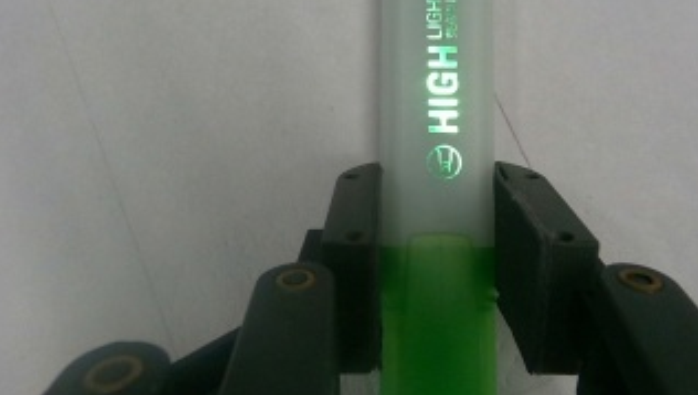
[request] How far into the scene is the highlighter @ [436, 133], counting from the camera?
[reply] 8.2 cm
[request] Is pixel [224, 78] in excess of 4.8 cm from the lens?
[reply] yes
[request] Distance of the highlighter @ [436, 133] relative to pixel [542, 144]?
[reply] 4.0 cm
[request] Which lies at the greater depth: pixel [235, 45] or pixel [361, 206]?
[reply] pixel [235, 45]
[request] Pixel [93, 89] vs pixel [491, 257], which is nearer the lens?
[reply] pixel [491, 257]
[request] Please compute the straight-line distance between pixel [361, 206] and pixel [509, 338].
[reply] 5.1 cm
